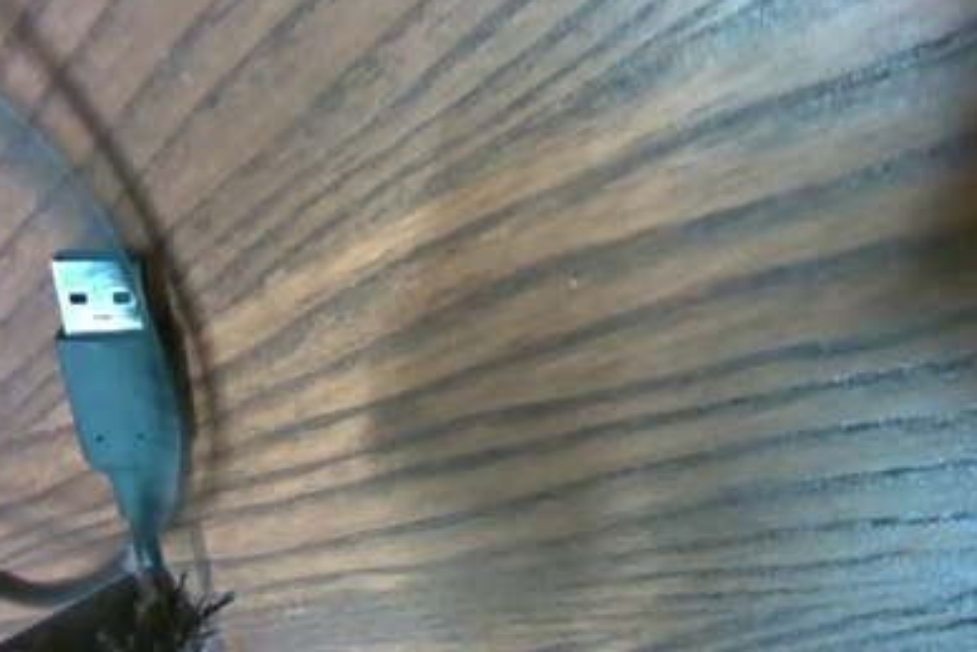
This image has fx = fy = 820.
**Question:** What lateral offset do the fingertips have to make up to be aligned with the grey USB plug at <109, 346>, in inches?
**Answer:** 3.2 in left.

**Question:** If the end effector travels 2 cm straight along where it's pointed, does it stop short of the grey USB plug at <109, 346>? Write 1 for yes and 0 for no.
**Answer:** 1

